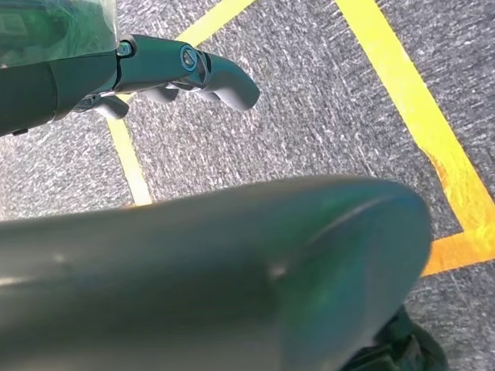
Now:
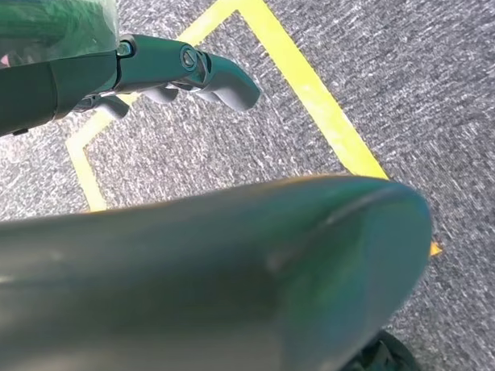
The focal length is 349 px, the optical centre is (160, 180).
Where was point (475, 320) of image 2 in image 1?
out of view
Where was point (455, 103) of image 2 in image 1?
out of view
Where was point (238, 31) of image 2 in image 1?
out of view
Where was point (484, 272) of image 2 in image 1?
out of view
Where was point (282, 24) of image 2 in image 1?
out of view
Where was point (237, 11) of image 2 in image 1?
out of view
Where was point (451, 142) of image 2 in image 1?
out of view
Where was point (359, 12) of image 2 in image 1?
out of view
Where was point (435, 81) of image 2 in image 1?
out of view
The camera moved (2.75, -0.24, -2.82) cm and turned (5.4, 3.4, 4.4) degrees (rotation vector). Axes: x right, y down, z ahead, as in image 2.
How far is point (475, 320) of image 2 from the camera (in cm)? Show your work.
Match in image 1: out of view, so can't triangulate
Estimated depth ≈ 32.0 cm
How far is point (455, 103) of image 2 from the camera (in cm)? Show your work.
Match in image 1: out of view, so can't triangulate
Estimated depth ≈ 34.1 cm
